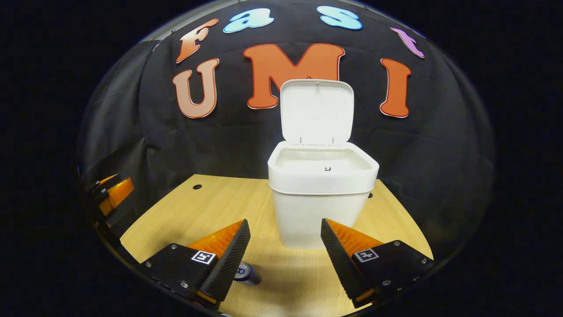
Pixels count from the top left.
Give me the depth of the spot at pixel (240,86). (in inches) approx. 16.7 inches
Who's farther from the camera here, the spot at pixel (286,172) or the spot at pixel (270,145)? the spot at pixel (270,145)
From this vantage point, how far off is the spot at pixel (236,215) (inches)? approx. 17.0 inches
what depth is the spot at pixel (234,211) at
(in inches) approx. 17.6 inches
